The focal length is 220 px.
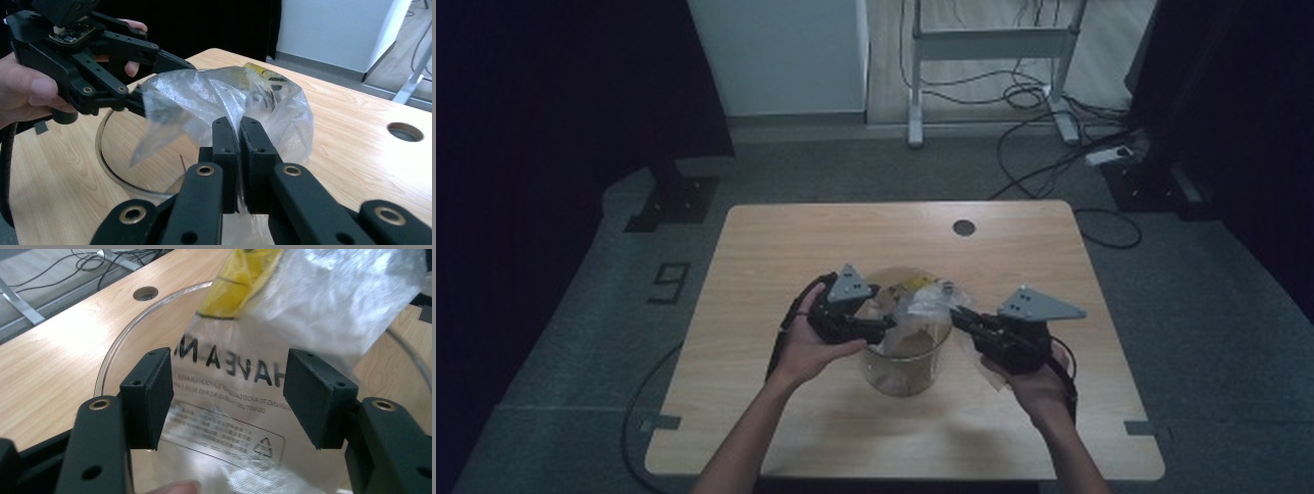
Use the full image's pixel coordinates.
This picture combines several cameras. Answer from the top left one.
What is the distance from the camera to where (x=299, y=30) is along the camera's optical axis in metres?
1.720

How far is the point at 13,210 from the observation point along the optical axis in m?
0.313

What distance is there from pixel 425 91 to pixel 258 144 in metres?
1.968

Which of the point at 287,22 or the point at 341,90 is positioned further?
the point at 287,22

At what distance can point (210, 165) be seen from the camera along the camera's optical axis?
0.235 ft

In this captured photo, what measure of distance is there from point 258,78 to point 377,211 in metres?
0.112

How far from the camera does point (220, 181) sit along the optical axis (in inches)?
2.53

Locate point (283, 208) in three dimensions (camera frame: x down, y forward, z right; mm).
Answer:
(24, 60, 19)

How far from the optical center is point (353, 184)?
301 mm

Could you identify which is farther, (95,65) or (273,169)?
(95,65)

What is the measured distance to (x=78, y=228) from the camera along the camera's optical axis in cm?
28.4

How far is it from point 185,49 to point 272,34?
0.744 meters

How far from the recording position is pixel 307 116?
141mm

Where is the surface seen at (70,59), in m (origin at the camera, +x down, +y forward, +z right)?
(-0.047, 0.162, -0.107)

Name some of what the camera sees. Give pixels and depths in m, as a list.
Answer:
- bag (204,96): 0.140 m

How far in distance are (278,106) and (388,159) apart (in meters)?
0.297

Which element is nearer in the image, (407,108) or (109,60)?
(109,60)

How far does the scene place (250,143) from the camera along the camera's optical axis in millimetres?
82
